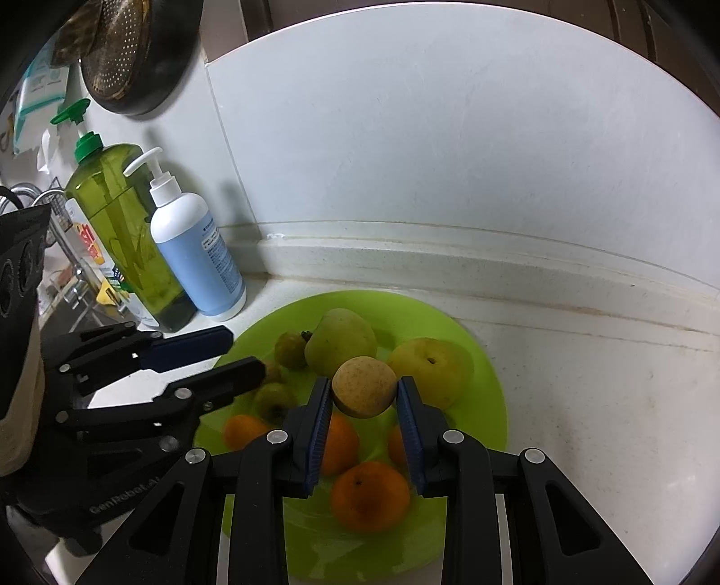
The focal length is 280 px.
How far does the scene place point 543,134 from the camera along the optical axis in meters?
0.135

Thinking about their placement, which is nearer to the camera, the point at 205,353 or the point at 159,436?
the point at 159,436

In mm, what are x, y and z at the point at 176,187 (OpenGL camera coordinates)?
(-162, 105, -182)

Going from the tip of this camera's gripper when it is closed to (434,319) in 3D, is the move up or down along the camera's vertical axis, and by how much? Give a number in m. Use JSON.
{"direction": "up", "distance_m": 0.029}

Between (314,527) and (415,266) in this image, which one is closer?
(314,527)

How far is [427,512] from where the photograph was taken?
0.121 metres

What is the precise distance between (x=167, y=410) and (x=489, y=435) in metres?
0.168

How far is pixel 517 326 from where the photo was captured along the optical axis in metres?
0.215

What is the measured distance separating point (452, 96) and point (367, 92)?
0.197 feet

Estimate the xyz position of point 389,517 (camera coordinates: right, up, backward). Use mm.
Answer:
(13, -102, -108)

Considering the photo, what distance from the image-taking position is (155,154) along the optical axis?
154mm

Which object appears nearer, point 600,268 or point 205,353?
point 205,353

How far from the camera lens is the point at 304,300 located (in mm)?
242

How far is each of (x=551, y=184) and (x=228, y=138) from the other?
283 mm

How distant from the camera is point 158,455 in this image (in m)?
0.065

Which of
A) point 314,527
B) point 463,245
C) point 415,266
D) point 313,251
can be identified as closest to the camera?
point 314,527

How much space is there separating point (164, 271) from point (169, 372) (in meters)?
0.106

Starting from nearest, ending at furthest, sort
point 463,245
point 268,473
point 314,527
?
point 268,473
point 314,527
point 463,245

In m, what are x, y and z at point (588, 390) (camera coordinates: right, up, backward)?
(0.180, -0.064, -0.160)

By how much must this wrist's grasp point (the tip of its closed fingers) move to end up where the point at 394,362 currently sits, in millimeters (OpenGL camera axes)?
(17, 5, -30)

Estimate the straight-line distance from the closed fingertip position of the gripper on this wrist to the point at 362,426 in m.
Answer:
0.062

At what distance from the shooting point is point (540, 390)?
0.564ft

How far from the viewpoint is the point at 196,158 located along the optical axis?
22.6cm

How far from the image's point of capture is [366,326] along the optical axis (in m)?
0.185

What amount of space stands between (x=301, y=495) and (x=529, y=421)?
0.166 meters

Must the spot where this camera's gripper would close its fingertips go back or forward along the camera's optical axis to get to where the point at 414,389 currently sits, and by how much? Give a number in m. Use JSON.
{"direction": "back", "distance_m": 0.023}

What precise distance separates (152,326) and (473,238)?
0.362 m
